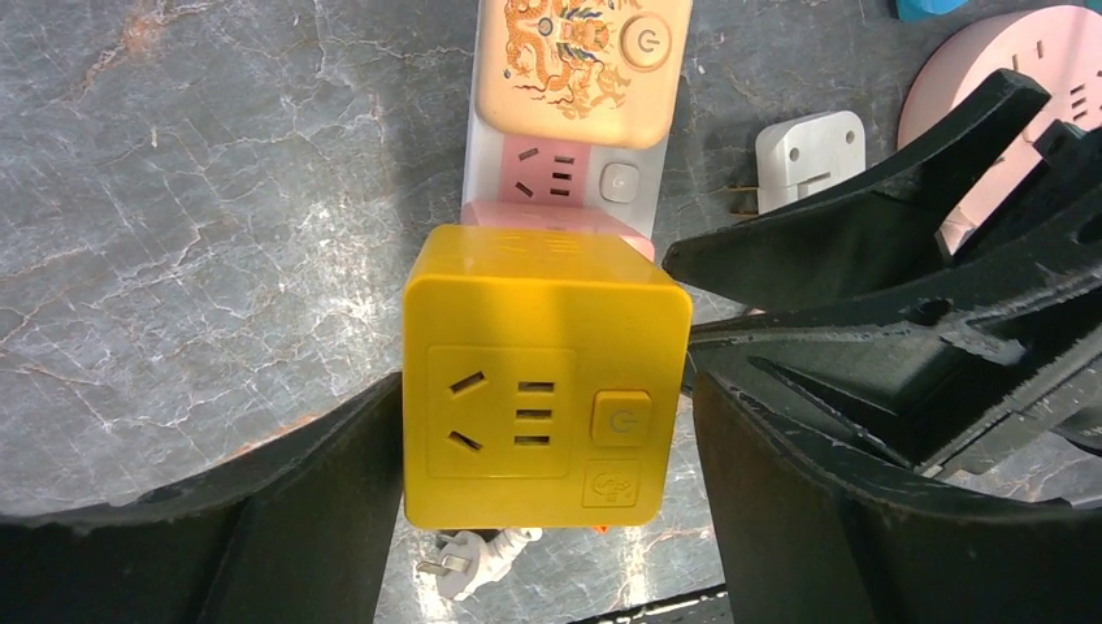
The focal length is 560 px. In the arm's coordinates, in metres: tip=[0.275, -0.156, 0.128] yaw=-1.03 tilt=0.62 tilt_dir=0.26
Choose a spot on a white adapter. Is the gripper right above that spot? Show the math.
White adapter: at (808, 148)
Where the gripper would land: (552, 383)
Offset right in the picture ≈ 0.132 m
Offset up in the picture ≈ 0.060 m
Picture right, in the arm's axes = (cos(yaw), sin(yaw)) = (cos(-1.03), sin(-1.03)) = (0.515, -0.857)
Picture up, in the arm's axes = (-sin(yaw), cos(yaw)) = (0.857, 0.515)
Move = offset right * picture right + offset up * picture up = 0.132 * (0.515, -0.857) + 0.060 * (0.857, 0.515) = (0.119, -0.082) m
Goal = tip + move = (0.275, -0.156) + (0.119, -0.082) = (0.394, -0.238) m
Length of the move = sqrt(0.119^2 + (-0.082)^2) = 0.145 m
Lined up (within 0.02 m)? 0.145 >= 0.02, so no
